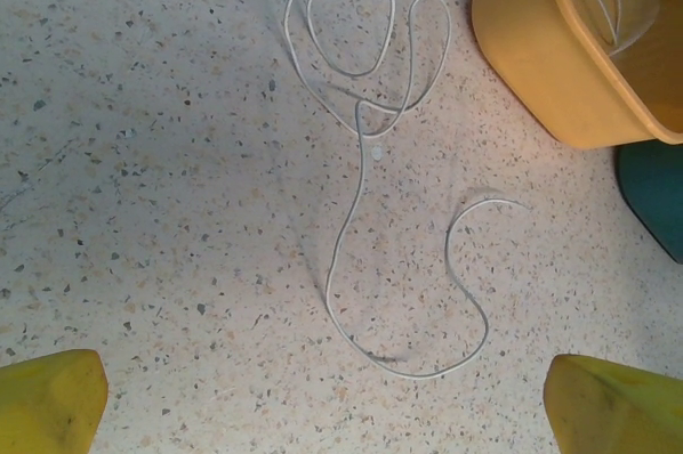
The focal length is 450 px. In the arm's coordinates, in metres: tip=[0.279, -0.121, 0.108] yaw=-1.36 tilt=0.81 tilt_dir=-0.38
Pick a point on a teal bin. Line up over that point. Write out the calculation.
Teal bin: pixel (649, 165)
Where the gripper would land: (200, 336)
Error right in the image ≈ 0.300 m
Error up in the image ≈ 0.107 m
Image right, in the arm's axes = (cos(yaw), sin(yaw)) = (cos(-1.36), sin(-1.36)) = (0.209, -0.978)
Image up, in the arm's axes = (-sin(yaw), cos(yaw)) = (0.978, 0.209)
Move = error right · image right + error up · image up = 0.300 · (0.209, -0.978) + 0.107 · (0.978, 0.209) = (0.167, -0.271) m
Target = tip + move = (0.279, -0.121) + (0.167, -0.271) = (0.446, -0.392) m
Distance to move = √(0.167² + (-0.271)²) = 0.318 m
Lined up before the move (within 0.02 m)? 0.318 ≥ 0.02, so no
